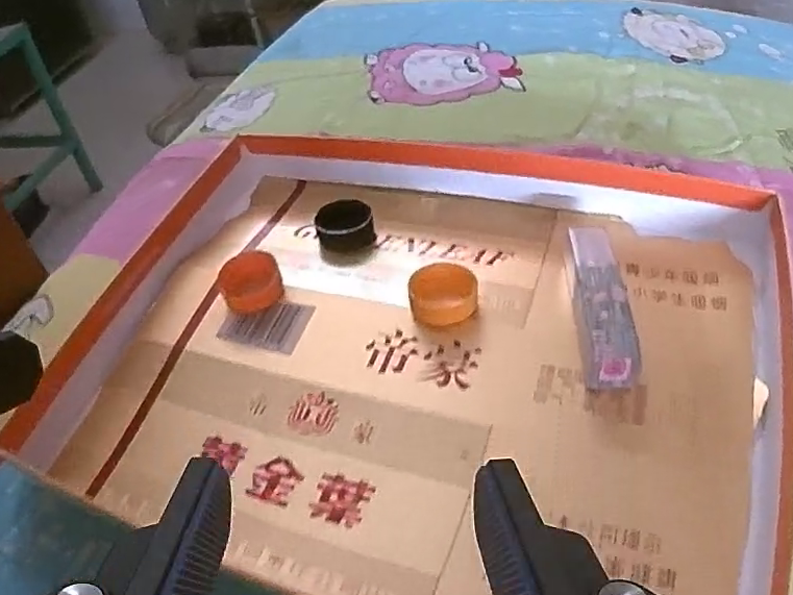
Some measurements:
Horizontally in the photo, is the path from the orange cap located at x=250, y=280 to the shallow orange-rimmed box lid to the right or to the left?
A. left
B. right
Answer:
B
Hey, can you tell me if the orange cap located at x=250, y=280 is wider than 1 centimeter?
A. Yes
B. No
Answer:
A
Compared with the black cap located at x=346, y=227, which side is the shallow orange-rimmed box lid on in the image, left or right?
A. left
B. right
Answer:
B
versus the shallow orange-rimmed box lid, is the black cap located at x=346, y=227 farther or closer in camera depth?
A. farther
B. closer
Answer:
A
